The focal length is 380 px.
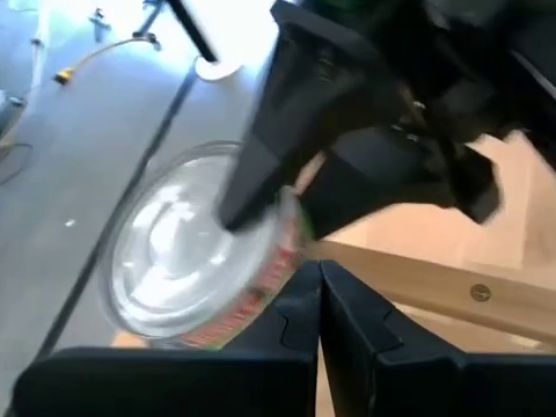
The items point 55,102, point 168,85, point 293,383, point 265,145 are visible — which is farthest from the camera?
point 55,102

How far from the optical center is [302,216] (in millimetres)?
152

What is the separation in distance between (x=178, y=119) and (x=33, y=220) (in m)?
0.914

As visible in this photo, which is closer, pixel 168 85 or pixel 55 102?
pixel 168 85

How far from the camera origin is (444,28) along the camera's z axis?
0.378ft

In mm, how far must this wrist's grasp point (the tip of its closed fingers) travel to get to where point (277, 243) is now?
26

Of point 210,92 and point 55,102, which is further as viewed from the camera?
point 55,102

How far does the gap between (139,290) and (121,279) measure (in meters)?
0.011

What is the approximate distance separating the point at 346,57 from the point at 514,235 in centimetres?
31.3

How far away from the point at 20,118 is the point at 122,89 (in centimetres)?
81.3

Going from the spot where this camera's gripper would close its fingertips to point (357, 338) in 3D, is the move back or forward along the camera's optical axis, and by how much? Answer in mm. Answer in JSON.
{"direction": "back", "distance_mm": 44}

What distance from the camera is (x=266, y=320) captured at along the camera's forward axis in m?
0.068

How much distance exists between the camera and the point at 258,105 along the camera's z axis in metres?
0.139

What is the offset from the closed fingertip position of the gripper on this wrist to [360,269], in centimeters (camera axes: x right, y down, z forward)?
(3.4, 1.4, 9.8)

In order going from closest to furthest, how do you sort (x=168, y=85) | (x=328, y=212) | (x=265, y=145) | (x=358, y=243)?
(x=265, y=145) → (x=328, y=212) → (x=358, y=243) → (x=168, y=85)

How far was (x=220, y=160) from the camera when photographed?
16.2 cm

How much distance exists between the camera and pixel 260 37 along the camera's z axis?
2.015 m

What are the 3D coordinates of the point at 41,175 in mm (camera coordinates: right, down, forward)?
(-1318, -184, 2097)

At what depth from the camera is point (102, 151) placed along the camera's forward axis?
6.612 ft

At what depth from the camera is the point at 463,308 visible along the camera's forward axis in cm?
18.0

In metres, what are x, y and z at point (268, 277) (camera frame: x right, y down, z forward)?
(-0.003, 0.024, 0.129)

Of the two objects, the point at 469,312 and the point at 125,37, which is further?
the point at 125,37

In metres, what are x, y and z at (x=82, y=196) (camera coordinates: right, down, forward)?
(-0.979, -0.061, 1.892)

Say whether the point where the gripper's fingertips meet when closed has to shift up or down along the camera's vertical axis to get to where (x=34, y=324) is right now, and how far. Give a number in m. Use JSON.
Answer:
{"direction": "down", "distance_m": 0.479}

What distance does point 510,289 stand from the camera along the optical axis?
17.7 cm

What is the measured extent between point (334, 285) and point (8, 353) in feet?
6.481

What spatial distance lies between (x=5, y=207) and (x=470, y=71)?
249.5cm
